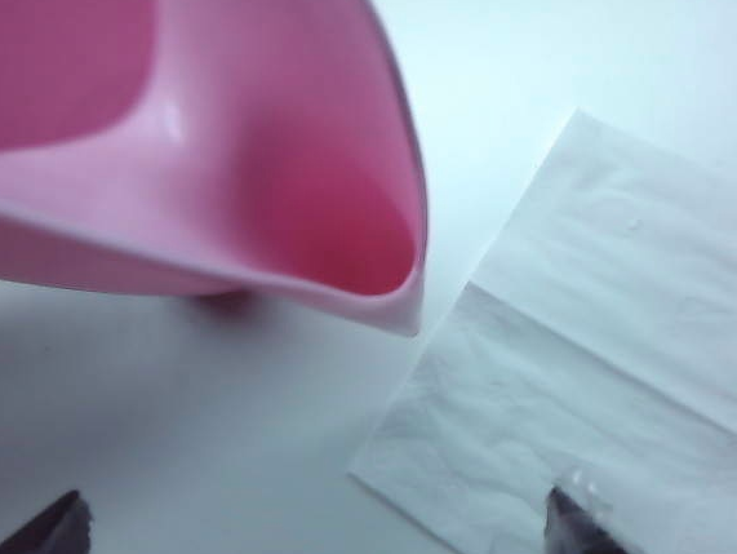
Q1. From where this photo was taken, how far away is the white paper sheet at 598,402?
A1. 9.1 in

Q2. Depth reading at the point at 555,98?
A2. 10.6 in

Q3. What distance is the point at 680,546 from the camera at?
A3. 8.4 in

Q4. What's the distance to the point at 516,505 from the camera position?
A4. 8.9 in

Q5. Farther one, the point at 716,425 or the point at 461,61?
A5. The point at 461,61

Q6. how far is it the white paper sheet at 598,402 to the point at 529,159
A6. 4.3 in

